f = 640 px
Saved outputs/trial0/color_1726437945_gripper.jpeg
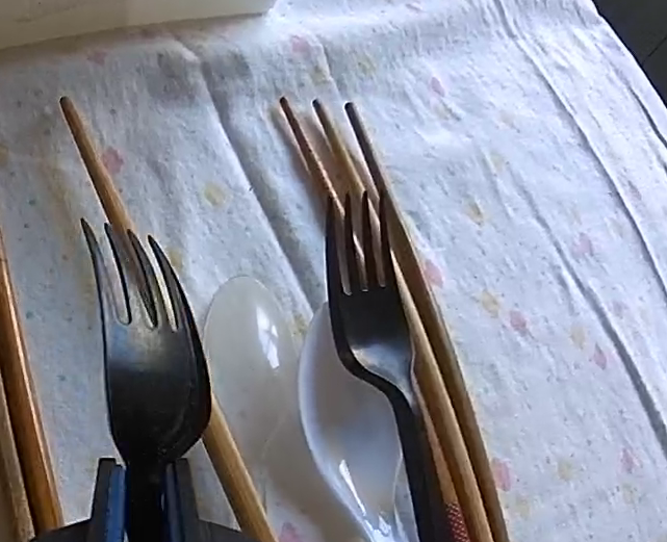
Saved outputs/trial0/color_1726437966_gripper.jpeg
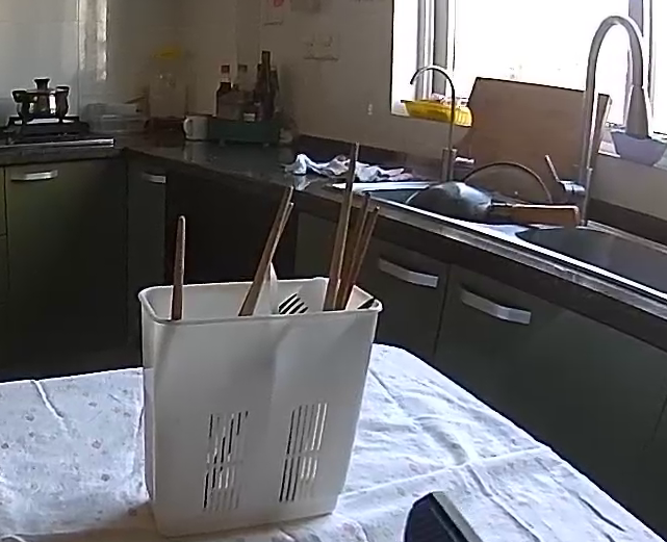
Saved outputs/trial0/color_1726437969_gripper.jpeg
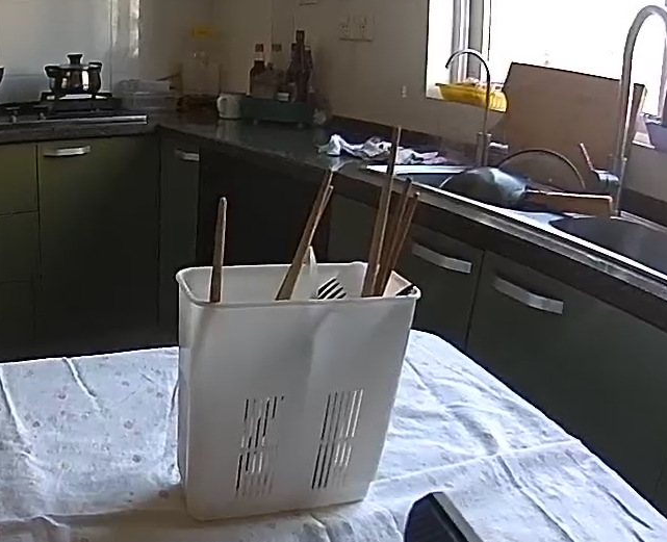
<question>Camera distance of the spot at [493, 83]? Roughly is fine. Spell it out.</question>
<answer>One thousand seven hundred eighty millimetres.</answer>
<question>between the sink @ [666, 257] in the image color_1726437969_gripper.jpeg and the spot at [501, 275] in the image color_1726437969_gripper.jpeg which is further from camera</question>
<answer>The sink @ [666, 257] in the image color_1726437969_gripper.jpeg.</answer>
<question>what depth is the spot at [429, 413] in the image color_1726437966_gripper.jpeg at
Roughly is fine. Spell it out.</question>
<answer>Six hundred fifteen millimetres.</answer>
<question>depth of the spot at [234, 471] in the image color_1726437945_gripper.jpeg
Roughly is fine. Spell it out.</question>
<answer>One hundred sixty-three millimetres.</answer>
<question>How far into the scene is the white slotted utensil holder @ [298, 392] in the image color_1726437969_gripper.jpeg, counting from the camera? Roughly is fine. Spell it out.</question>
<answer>Three hundred eighty-five millimetres.</answer>
